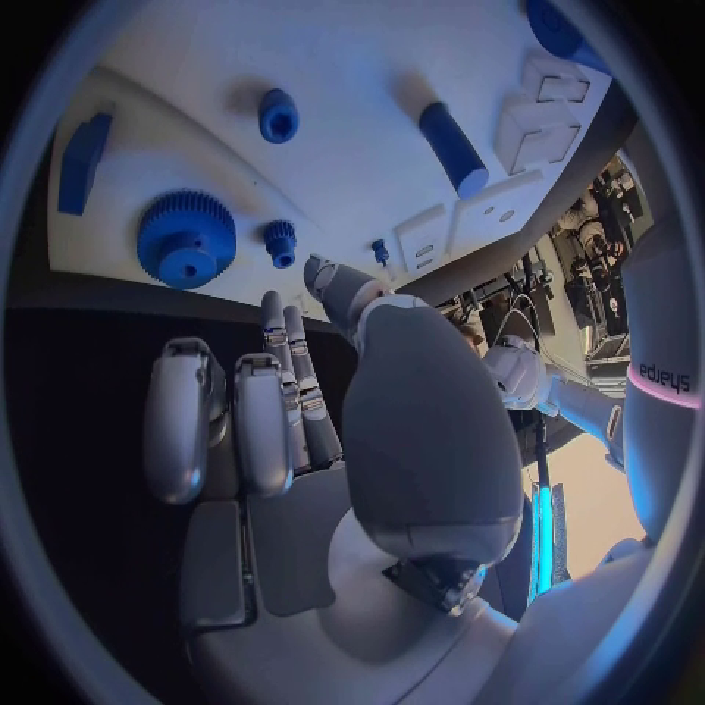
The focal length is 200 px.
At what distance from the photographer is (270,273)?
0.171 m

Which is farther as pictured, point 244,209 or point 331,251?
point 331,251

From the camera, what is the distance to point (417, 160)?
0.325 feet

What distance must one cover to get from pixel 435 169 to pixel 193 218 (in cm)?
15.3

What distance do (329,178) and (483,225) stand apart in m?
0.209

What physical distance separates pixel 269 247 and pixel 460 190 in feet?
0.382

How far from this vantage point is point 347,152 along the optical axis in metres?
0.084

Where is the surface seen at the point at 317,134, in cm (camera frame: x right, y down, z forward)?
(-1.3, -8.2, 7.1)

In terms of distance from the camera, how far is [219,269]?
0.115m

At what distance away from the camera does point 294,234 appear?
129 millimetres

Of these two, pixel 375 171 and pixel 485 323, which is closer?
pixel 375 171

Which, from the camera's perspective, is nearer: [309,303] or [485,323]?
[309,303]

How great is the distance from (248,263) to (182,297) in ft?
0.278

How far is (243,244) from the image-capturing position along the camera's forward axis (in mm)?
124

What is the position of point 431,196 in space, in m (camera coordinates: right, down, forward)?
(0.070, -0.104, 0.137)

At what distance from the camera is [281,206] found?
111 mm

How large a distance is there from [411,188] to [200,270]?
15.1cm

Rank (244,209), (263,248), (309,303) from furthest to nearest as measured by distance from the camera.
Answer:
(309,303) > (263,248) > (244,209)

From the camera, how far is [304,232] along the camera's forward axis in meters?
0.141

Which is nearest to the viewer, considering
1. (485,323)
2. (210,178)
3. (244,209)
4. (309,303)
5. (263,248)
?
(210,178)

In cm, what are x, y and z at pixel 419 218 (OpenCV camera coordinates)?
(6.8, -10.0, 16.2)

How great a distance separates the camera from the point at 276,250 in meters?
0.121

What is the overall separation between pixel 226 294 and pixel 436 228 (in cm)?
21.7
